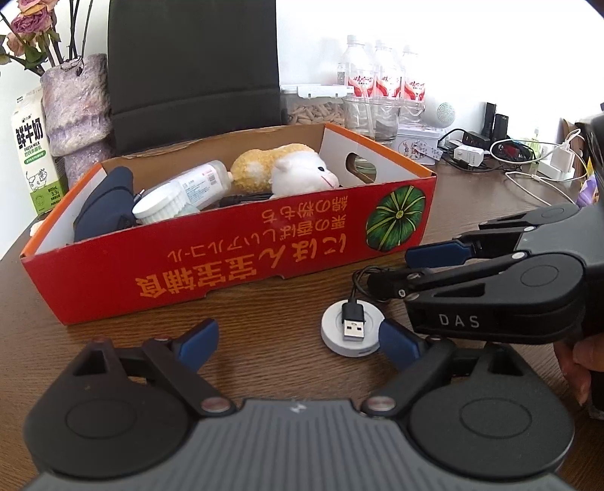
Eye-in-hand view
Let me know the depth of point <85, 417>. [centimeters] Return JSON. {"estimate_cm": 4.3}
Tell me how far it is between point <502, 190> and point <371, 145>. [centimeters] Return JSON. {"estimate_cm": 27.8}
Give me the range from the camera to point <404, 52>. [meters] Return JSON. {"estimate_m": 0.428}
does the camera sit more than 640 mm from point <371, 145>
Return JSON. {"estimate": false}
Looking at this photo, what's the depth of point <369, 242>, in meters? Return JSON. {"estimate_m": 0.218}
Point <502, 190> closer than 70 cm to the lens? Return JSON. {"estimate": true}
